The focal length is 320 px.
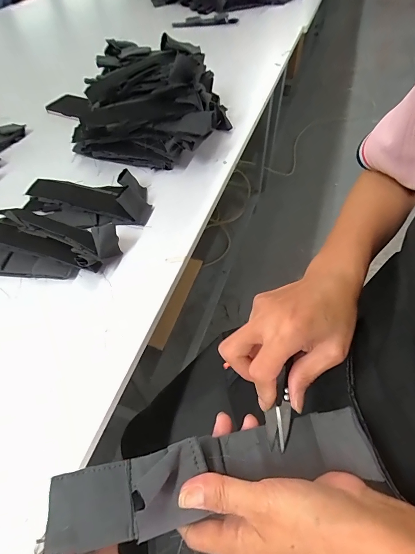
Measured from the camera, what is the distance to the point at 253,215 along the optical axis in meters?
1.544

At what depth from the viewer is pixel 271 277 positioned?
1.566 meters

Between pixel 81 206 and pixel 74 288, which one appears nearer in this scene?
pixel 74 288

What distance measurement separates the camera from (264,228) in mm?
1568

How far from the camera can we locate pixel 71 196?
52.3cm

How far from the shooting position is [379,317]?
1.027ft

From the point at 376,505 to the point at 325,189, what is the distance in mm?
1707

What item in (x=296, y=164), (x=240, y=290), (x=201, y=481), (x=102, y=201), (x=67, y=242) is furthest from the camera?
(x=296, y=164)

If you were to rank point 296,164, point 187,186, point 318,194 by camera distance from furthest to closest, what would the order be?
point 296,164 → point 318,194 → point 187,186

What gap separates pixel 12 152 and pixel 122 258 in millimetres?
419

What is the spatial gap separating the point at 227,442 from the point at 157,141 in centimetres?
50.0

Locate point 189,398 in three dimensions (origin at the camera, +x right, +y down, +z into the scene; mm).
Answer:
(-26, 174, 456)

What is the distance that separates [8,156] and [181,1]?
857 mm

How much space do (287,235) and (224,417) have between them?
1.427m

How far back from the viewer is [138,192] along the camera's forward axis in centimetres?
50.7

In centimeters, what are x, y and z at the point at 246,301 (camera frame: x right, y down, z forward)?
(17.8, 11.4, 146.4)

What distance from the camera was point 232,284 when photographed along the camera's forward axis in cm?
147.6

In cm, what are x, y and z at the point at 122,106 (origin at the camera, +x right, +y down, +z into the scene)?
(-14.5, -29.1, 54.1)

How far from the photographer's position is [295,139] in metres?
2.009

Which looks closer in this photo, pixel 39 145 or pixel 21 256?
pixel 21 256

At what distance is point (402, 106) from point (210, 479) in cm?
35.3

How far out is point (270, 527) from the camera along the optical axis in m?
0.176

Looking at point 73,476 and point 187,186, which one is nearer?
point 73,476
